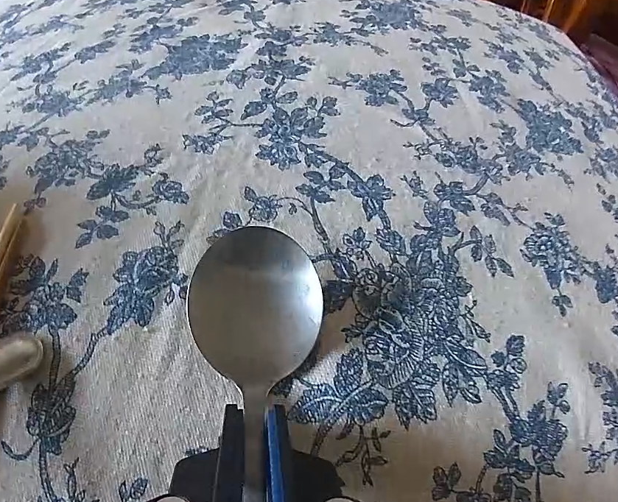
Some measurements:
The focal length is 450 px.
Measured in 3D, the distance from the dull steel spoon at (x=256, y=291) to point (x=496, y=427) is 90 mm.
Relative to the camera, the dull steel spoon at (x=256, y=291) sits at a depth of 139 mm.
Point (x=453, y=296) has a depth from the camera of 162 mm.
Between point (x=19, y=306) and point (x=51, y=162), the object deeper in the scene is point (x=51, y=162).
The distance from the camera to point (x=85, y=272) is 150 mm.
